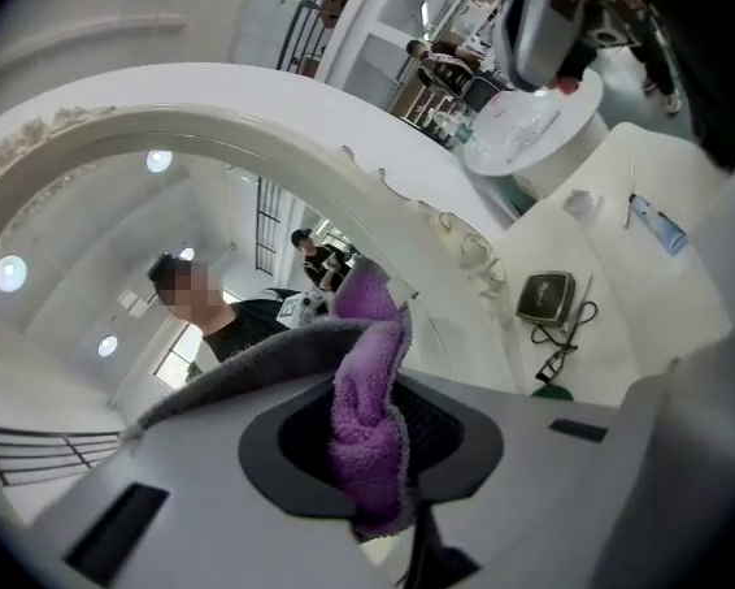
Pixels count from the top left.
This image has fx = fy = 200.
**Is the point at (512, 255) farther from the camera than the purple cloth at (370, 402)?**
yep

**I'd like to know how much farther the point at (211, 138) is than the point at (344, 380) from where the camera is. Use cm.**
8 cm

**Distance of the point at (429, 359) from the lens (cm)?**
19 cm

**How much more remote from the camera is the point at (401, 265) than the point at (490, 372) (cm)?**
6 cm

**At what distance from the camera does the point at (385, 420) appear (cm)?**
8 cm

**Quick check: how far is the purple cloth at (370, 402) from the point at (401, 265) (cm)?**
14 cm

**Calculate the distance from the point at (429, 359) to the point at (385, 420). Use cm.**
12 cm

